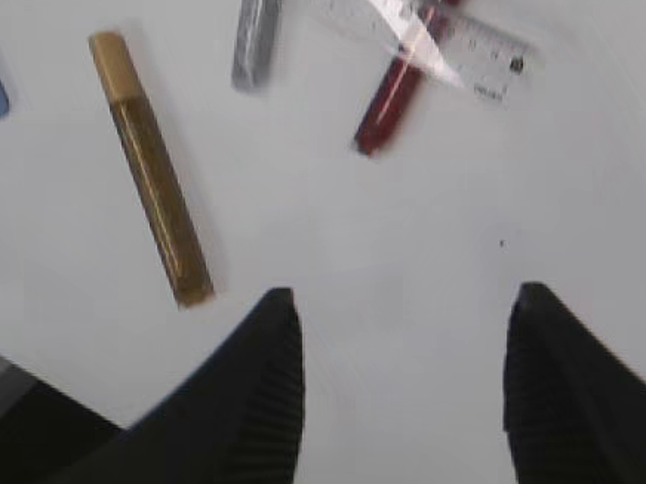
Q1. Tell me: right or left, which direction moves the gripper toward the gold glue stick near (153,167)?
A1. left

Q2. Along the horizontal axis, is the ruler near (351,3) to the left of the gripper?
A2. yes

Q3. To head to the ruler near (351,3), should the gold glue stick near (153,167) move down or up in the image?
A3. up

